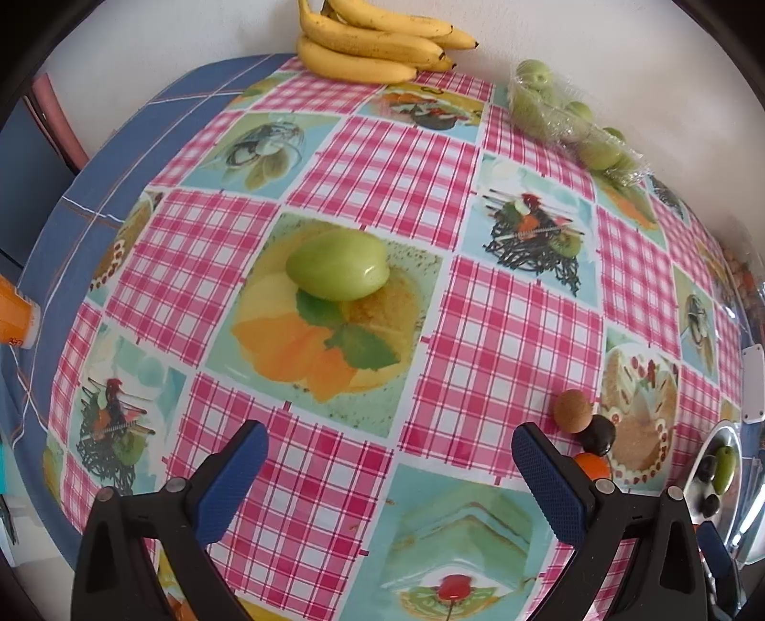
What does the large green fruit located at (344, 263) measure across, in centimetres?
about 4.9 centimetres
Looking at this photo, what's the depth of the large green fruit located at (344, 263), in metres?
about 0.136 metres
